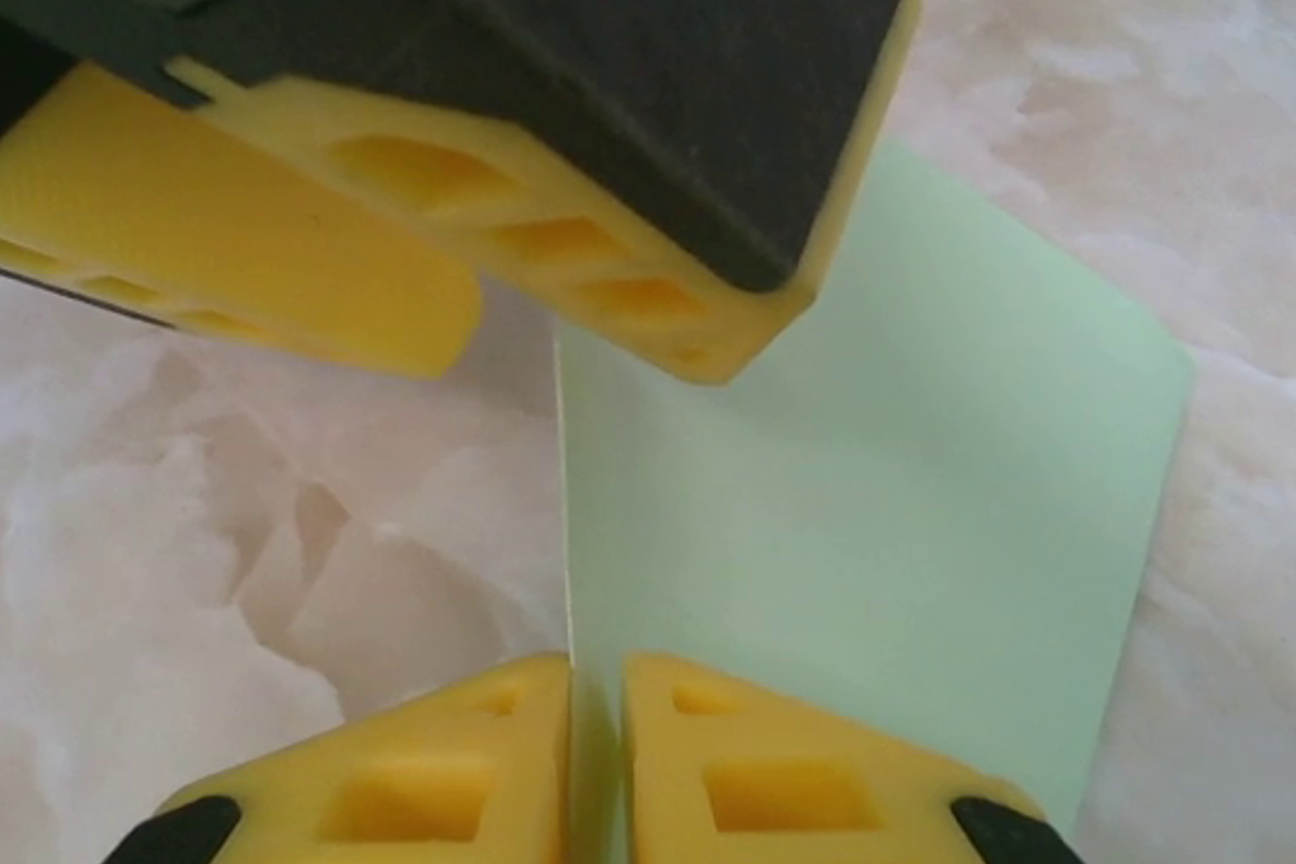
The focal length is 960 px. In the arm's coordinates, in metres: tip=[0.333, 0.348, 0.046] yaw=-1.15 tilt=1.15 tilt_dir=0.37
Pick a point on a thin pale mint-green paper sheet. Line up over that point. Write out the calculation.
Thin pale mint-green paper sheet: pixel (891, 527)
Where the gripper would land: (574, 793)
Offset right in the picture ≈ 0.048 m
Offset up in the picture ≈ 0.038 m
Picture right, in the arm's axes = (cos(yaw), sin(yaw)) = (cos(-1.15), sin(-1.15)) = (0.408, -0.913)
Picture up, in the arm's axes = (-sin(yaw), cos(yaw)) = (0.913, 0.408)
Move = offset right · picture right + offset up · picture up = 0.048 · (0.408, -0.913) + 0.038 · (0.913, 0.408) = (0.054, -0.028) m
New position = tip + move = (0.333, 0.348) + (0.054, -0.028) = (0.387, 0.320) m
Distance to move = √(0.054² + (-0.028)²) = 0.061 m
Already lined up (within 0.02 m)? 0.061 ≥ 0.02, so no
